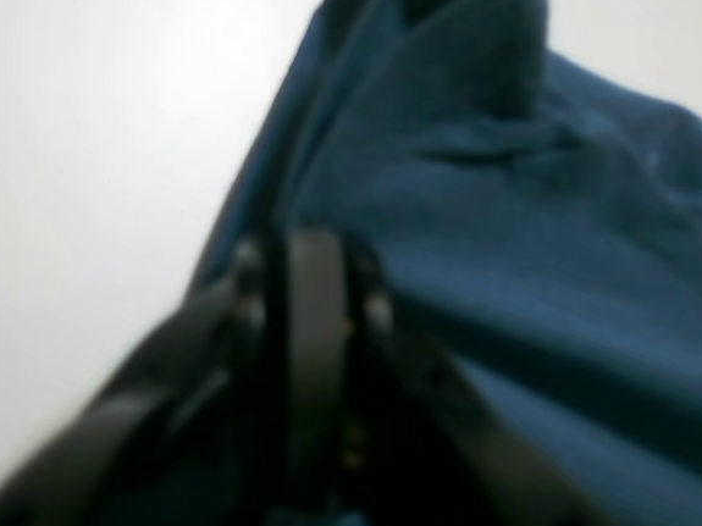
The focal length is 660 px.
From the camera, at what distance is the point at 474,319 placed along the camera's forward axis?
0.501 feet

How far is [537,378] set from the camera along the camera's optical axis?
0.158 m

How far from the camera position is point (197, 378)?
3.32 inches

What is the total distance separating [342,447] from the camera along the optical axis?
0.100 m

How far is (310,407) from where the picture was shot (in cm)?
9.7

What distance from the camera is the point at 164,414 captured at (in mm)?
76

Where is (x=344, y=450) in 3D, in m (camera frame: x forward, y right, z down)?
(0.100, -0.001, 0.029)

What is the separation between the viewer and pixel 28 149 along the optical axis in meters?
0.143

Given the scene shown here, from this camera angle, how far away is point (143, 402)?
0.078 meters

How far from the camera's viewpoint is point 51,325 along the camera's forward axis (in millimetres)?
140

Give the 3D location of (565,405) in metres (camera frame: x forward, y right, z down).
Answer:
(0.161, 0.051, 0.034)
